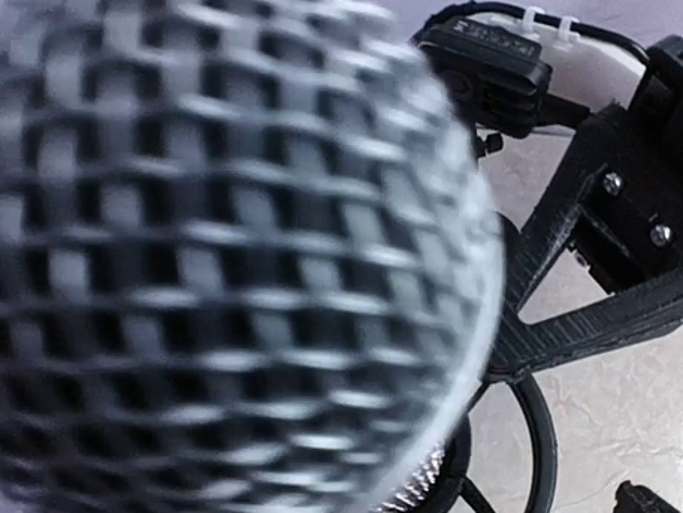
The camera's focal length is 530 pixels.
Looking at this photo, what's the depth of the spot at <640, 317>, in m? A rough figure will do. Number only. 0.13
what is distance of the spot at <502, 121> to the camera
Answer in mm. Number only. 192
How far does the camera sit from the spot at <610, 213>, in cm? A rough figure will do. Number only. 14
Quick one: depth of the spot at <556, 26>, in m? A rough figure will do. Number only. 0.17
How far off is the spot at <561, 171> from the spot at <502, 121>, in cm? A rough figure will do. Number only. 6
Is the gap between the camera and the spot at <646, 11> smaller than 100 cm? yes
